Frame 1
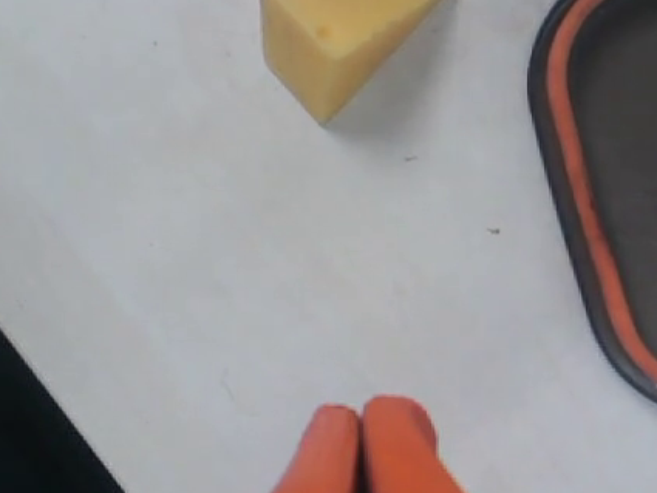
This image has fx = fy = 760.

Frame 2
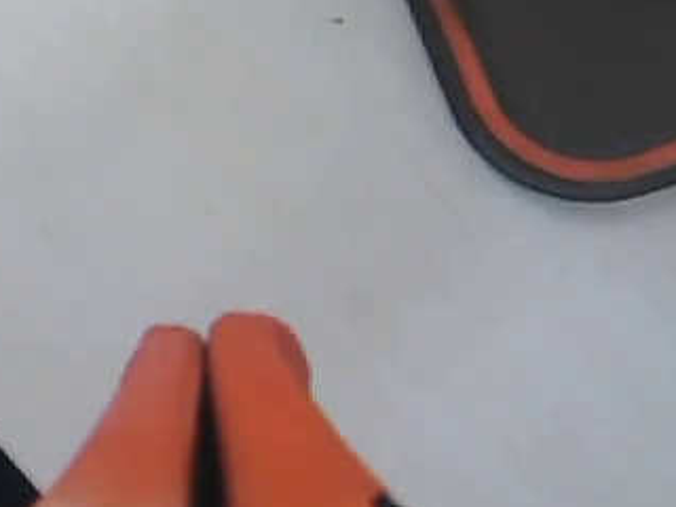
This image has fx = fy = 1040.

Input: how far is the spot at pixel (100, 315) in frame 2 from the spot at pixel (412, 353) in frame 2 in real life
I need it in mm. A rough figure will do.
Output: 96
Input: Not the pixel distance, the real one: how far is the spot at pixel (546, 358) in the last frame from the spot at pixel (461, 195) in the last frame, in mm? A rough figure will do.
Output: 53
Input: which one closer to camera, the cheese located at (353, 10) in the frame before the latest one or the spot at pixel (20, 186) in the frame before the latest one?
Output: cheese located at (353, 10) in the frame before the latest one
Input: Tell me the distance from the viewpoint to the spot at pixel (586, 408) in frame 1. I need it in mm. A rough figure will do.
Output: 256
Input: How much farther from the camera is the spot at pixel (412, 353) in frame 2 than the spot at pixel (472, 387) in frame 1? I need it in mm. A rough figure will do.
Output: 59
